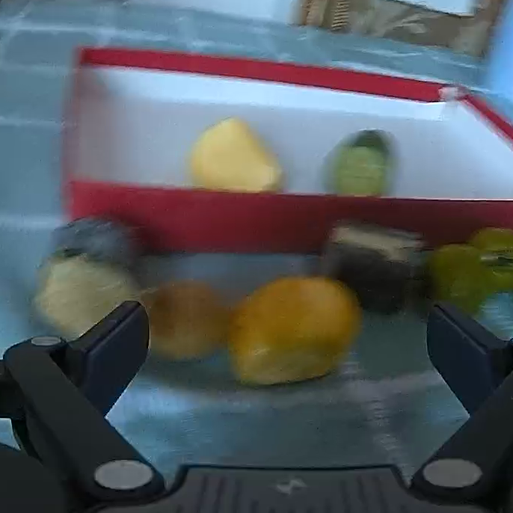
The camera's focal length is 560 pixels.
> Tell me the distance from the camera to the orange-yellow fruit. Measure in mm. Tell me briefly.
The orange-yellow fruit sits 182 millimeters from the camera.
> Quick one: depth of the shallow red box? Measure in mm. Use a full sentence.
Seen from the camera, the shallow red box lies at a depth of 231 millimeters.
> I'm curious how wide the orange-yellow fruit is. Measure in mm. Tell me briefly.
The orange-yellow fruit measures 47 millimeters across.
